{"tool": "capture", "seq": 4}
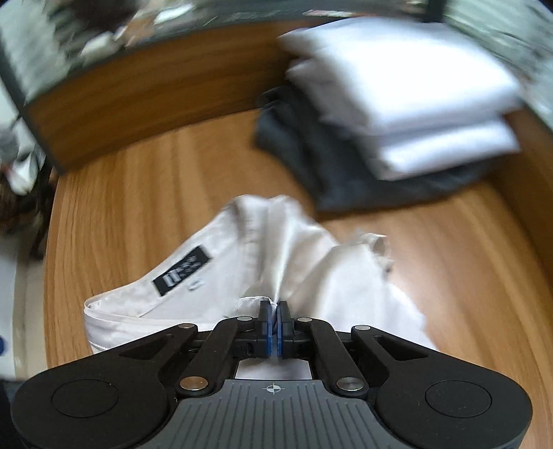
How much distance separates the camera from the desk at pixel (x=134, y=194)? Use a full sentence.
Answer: The distance from the camera to the desk at pixel (x=134, y=194) is 11.6 in.
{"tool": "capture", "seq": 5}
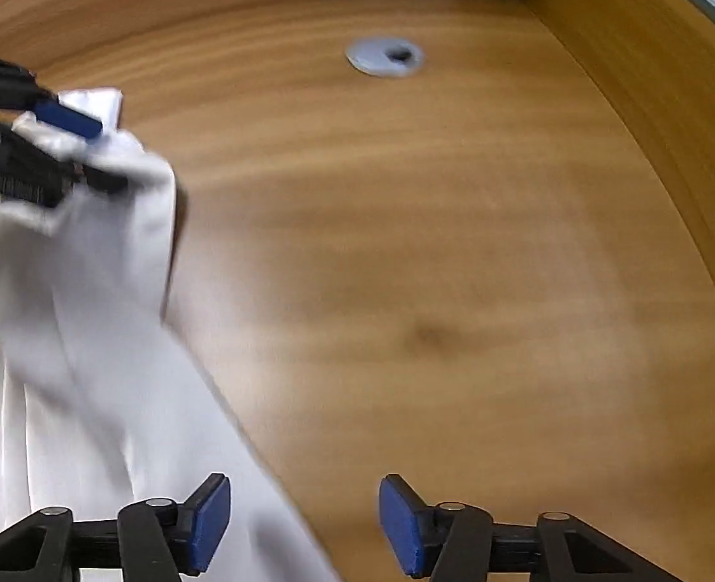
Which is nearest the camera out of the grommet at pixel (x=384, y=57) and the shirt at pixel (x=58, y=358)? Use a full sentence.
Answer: Between the grommet at pixel (x=384, y=57) and the shirt at pixel (x=58, y=358), the one closer to the camera is the shirt.
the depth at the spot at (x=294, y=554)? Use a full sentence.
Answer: Looking through the camera, the spot at (x=294, y=554) is about 6.5 in away.
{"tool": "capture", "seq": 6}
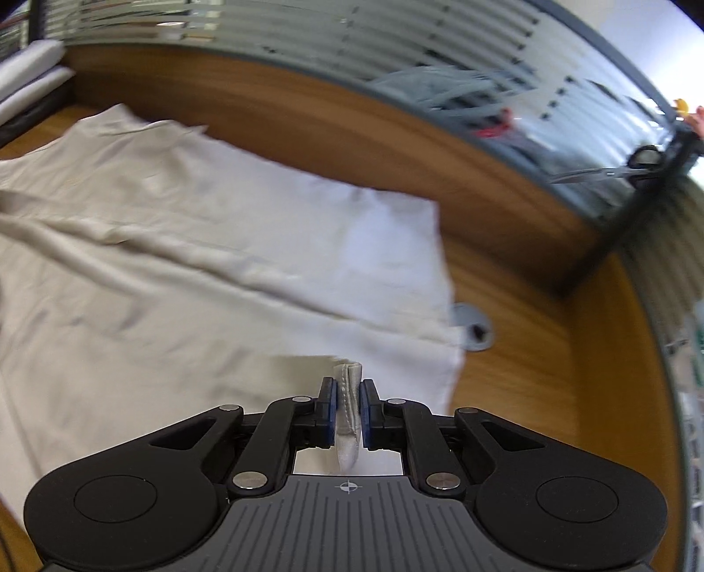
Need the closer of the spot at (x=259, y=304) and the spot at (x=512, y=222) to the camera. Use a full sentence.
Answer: Checking the spot at (x=259, y=304) against the spot at (x=512, y=222), the one with less depth is the spot at (x=259, y=304).
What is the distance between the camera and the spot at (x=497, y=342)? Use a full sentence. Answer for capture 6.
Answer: The camera's distance to the spot at (x=497, y=342) comes out to 13.3 in.
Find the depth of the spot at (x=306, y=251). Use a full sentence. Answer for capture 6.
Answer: Along the camera's viewing axis, the spot at (x=306, y=251) is 12.9 in out.
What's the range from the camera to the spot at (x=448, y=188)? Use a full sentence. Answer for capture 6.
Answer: Along the camera's viewing axis, the spot at (x=448, y=188) is 14.3 in out.
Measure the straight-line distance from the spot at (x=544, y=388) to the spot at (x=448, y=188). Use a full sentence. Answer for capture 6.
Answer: The actual distance between the spot at (x=544, y=388) and the spot at (x=448, y=188) is close to 10.2 in.
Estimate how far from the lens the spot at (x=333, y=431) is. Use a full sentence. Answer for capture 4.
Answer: The spot at (x=333, y=431) is at a depth of 1.5 in.
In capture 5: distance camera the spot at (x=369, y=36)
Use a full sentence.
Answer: The spot at (x=369, y=36) appears at a camera distance of 14.1 in.
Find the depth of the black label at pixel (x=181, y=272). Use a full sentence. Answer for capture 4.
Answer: Relative to the camera, the black label at pixel (x=181, y=272) sits at a depth of 7.9 in.
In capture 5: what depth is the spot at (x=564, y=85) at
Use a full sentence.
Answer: The spot at (x=564, y=85) is at a depth of 12.8 in.
